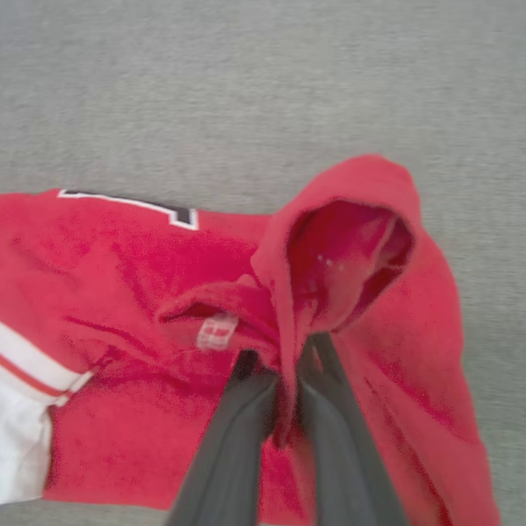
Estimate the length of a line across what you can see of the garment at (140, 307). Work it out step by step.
Actual span ≈ 12.6 cm
Endpoints: (139, 201), (142, 505)
Apparent span = √((142 − 139)² + (505 − 201)²) = 304 px
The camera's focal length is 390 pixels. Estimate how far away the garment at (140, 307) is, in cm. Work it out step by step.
Distance = focal length × actual span / apparent span = 390 × 12.6 / 304 = 16.2 cm
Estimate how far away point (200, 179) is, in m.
0.20
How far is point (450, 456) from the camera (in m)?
0.14
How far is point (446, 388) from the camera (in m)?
0.15
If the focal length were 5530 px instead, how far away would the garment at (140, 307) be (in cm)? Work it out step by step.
Distance = focal length × actual span / apparent span = 5530 × 12.6 / 304 = 229.2 cm
